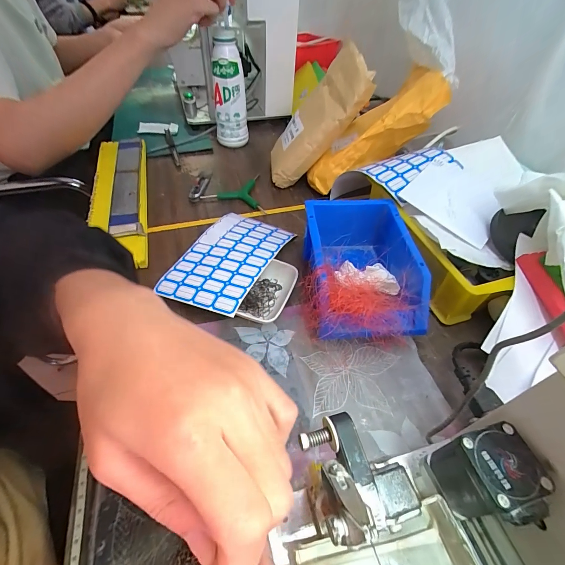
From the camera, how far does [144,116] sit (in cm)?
75.2

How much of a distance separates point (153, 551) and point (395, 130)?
0.58 m

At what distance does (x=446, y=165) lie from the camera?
440mm

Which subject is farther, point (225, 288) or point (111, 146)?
point (111, 146)

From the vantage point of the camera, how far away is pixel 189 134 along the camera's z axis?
70.0cm

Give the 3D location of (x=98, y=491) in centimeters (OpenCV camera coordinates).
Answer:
(-15.5, 17.6, 26.2)

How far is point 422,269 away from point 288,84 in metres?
0.70

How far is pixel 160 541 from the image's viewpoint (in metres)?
0.24

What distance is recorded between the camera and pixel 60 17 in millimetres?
1153

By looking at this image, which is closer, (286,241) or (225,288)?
(225,288)

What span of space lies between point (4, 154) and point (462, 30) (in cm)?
84.7

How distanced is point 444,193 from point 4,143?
26.95 inches

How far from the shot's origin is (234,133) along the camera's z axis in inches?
25.94

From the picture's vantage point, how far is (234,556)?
0.10m

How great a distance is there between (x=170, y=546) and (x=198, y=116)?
76.0 cm

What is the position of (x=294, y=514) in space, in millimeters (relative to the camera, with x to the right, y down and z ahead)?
(9, 180, 241)

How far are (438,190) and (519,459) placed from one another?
0.33 m

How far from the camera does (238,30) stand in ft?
2.65

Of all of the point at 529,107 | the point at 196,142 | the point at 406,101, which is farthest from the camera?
the point at 196,142

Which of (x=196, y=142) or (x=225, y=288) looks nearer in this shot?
(x=225, y=288)

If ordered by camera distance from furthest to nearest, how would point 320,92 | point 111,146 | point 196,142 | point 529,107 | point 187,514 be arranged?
point 196,142 → point 111,146 → point 320,92 → point 529,107 → point 187,514

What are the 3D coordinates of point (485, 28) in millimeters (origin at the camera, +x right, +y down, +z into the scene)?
(383, -478, 587)

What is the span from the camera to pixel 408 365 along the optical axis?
0.35 metres
